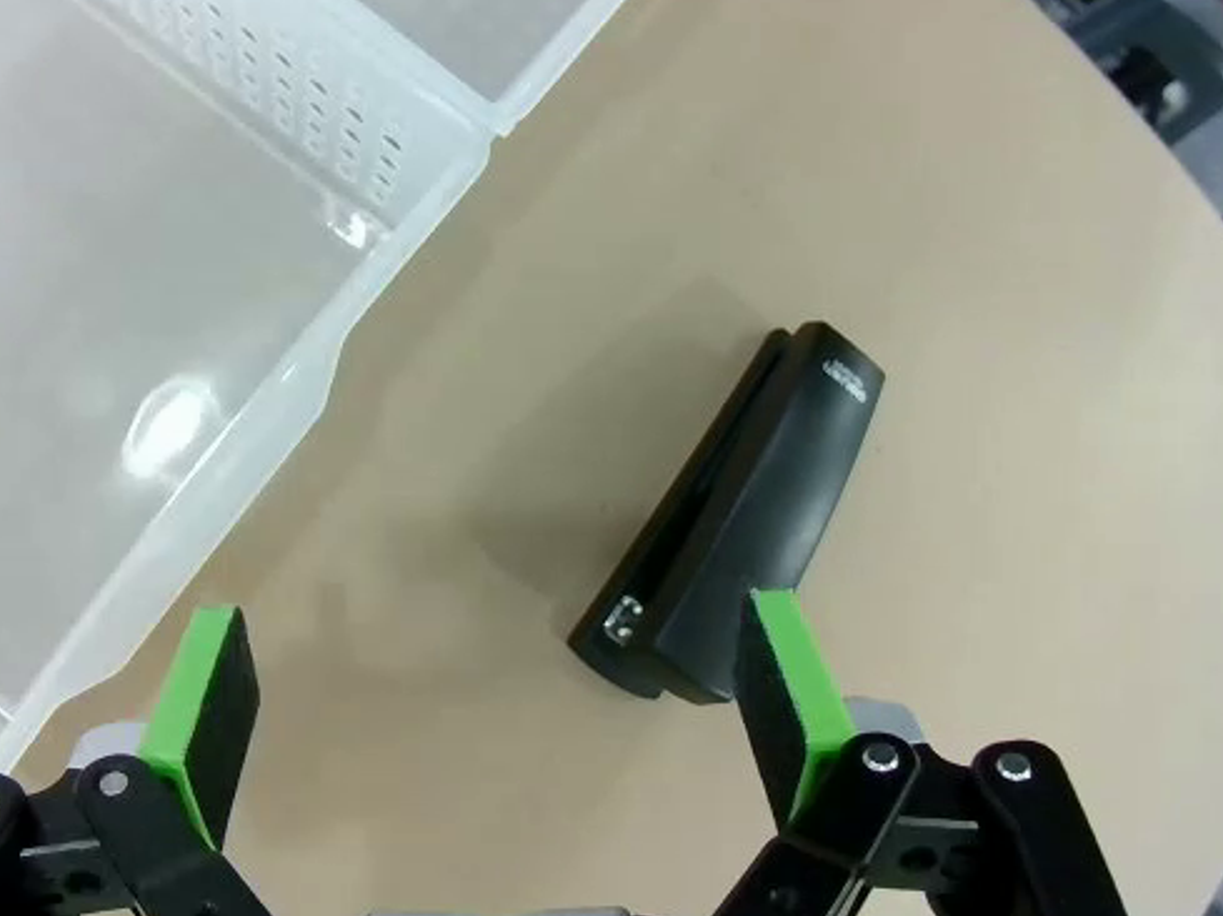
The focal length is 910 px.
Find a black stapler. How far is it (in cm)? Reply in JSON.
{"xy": [739, 524], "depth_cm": 22.5}
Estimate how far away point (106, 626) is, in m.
0.172
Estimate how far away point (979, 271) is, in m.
0.301
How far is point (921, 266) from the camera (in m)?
0.297
